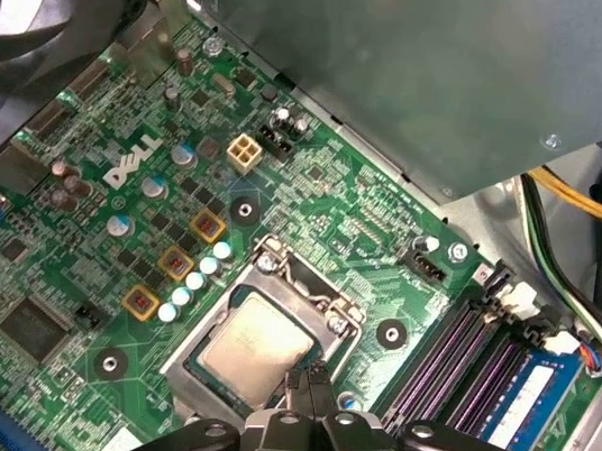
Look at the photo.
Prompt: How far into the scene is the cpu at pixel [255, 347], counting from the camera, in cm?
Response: 16.3 cm

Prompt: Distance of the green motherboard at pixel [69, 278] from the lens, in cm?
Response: 16.2 cm

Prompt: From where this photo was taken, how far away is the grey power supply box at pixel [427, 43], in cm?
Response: 12.4 cm

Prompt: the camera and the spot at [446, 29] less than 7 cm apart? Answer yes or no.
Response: No

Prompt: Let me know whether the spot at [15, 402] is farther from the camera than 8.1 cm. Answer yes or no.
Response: Yes

